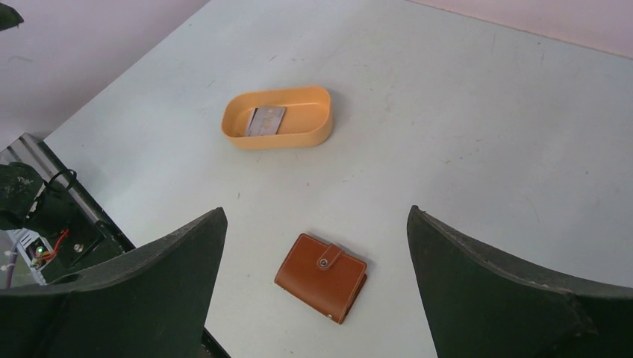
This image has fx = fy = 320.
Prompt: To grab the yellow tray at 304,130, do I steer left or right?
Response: Left.

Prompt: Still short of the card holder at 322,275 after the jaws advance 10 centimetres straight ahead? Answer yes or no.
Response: No.

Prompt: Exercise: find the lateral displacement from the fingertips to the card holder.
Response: Right: 0.5 centimetres.

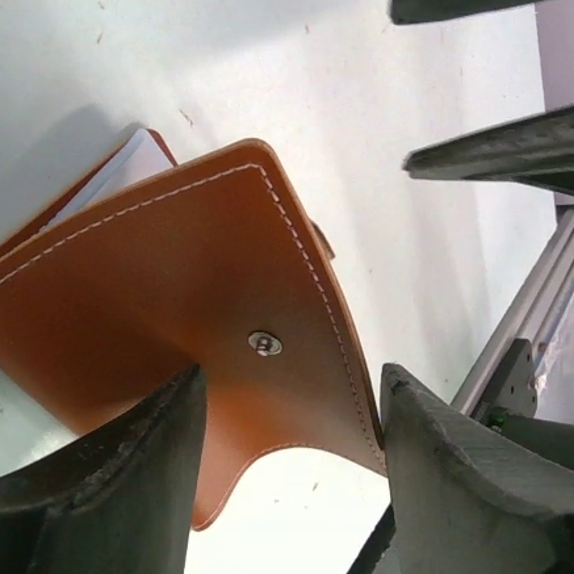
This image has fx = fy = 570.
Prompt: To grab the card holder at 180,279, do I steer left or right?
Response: Left.

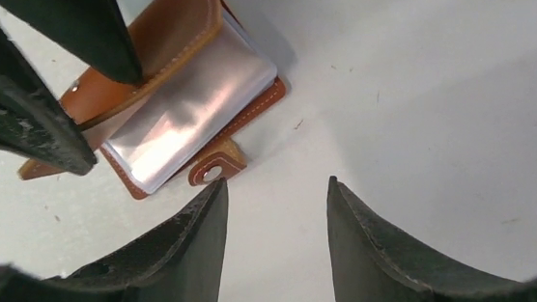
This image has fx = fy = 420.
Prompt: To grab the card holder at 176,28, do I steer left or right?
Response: Left.

